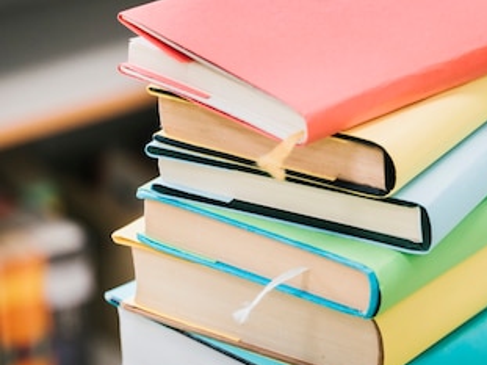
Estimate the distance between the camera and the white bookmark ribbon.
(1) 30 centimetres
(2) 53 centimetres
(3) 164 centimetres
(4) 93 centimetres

4

